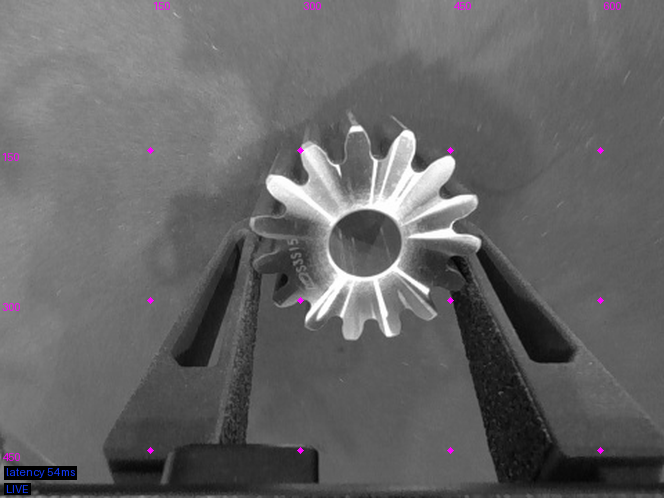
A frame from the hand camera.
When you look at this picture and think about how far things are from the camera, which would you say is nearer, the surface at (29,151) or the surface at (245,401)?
the surface at (245,401)
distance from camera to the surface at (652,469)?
6.5 cm
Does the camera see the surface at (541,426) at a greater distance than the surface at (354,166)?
no
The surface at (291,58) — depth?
13.1 cm
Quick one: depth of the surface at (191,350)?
8.0 cm
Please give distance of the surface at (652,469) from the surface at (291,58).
12.3 cm
